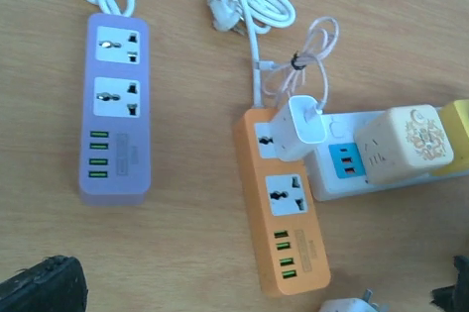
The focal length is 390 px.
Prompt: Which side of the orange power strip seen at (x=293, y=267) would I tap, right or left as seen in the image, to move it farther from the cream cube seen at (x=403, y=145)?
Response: right

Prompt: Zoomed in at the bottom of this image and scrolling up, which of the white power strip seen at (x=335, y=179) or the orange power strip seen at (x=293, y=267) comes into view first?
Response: the orange power strip

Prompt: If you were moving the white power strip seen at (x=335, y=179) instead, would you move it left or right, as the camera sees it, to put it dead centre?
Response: left

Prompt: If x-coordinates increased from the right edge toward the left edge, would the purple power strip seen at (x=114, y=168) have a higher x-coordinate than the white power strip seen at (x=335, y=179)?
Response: yes

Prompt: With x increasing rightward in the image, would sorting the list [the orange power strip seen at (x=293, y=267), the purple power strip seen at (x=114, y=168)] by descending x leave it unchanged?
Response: yes

